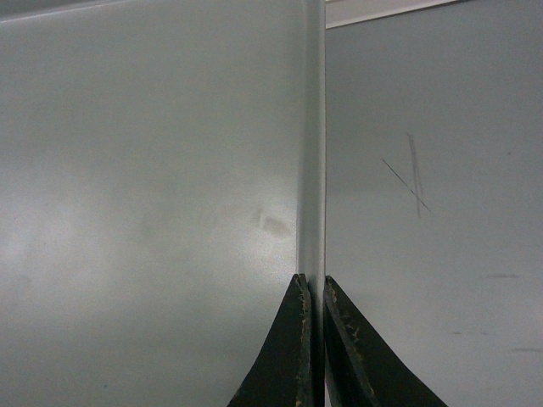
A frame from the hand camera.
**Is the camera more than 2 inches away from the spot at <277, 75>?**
Yes

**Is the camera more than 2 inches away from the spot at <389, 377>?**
Yes

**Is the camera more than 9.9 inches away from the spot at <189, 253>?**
No

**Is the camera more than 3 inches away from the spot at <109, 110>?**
Yes

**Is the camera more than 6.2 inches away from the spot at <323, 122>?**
No

